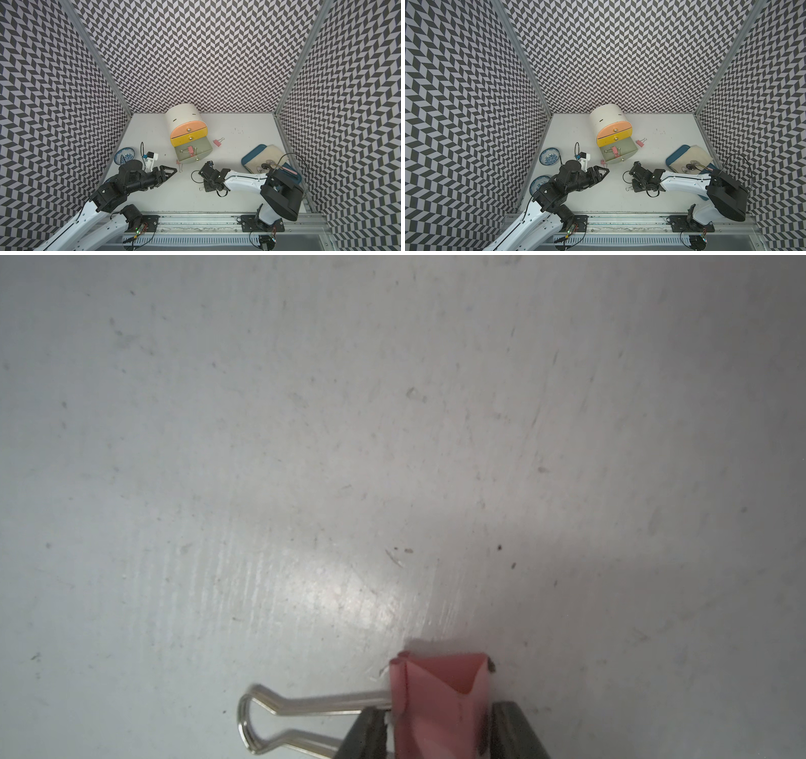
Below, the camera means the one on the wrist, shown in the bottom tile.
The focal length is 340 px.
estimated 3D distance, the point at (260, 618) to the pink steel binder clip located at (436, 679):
5.7 cm.
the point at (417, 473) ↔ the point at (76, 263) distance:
11.4 cm.
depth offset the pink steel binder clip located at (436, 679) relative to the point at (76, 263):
-2.0 cm.
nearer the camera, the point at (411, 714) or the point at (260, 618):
The point at (411, 714).
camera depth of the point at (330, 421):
9.4 cm.
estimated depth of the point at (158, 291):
9.9 cm.
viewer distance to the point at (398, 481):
9.2 cm.
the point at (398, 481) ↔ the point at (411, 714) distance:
5.4 cm.
